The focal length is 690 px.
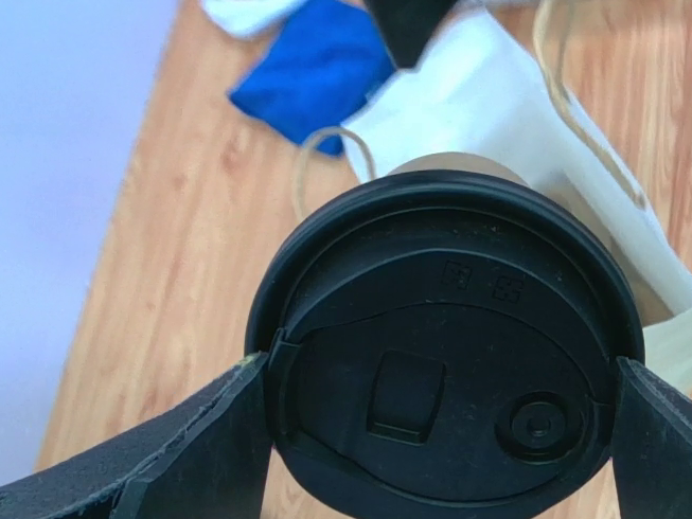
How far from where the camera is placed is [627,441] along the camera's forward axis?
0.123 meters

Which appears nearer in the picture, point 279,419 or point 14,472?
point 279,419

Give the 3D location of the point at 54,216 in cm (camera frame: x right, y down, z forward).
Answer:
(-31.3, -4.6, 80.6)

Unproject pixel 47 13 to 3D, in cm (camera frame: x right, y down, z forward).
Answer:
(-30.6, -25.6, 77.9)

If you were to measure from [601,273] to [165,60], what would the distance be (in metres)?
0.865

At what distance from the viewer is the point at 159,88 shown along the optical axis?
2.971 ft

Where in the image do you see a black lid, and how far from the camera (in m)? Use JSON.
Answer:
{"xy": [446, 351], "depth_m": 0.135}

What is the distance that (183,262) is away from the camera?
31.66 inches

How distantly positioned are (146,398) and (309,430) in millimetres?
667

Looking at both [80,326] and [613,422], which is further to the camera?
[80,326]

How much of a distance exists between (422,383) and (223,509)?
0.152 ft

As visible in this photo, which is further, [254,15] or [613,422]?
[254,15]

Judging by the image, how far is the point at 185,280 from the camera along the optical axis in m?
0.795

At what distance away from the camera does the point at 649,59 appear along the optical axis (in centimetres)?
62.6

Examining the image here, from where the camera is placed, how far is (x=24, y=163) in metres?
0.771

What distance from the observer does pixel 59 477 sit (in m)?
0.088

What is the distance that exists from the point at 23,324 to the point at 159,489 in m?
0.767

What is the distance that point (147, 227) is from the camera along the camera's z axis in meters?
0.843

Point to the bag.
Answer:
[510,109]
